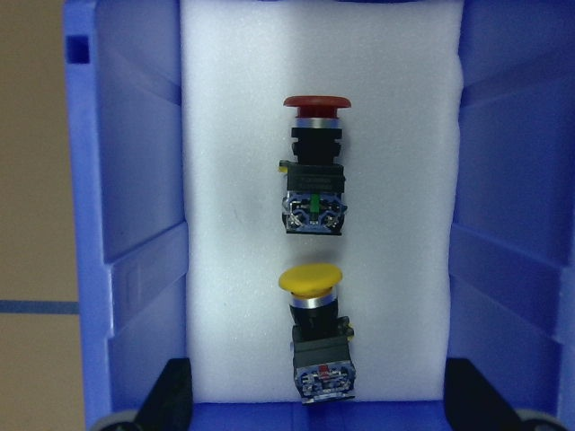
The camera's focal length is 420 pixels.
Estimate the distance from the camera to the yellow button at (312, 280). 24.3cm
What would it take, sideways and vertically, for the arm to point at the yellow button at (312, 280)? 0.0cm left; 1.1cm up
